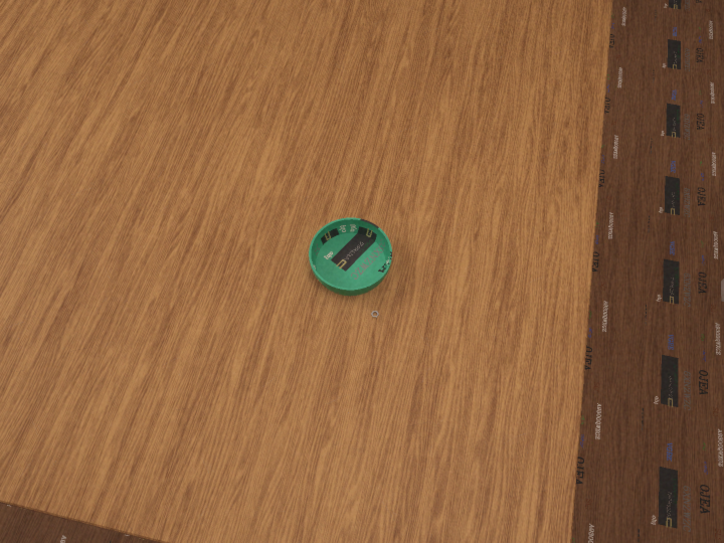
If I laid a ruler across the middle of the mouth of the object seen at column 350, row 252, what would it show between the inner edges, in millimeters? 112 mm
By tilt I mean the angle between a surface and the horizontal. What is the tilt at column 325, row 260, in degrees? 0 deg
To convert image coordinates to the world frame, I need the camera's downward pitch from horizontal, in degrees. 62 deg
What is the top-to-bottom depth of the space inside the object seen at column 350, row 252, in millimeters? 29 mm
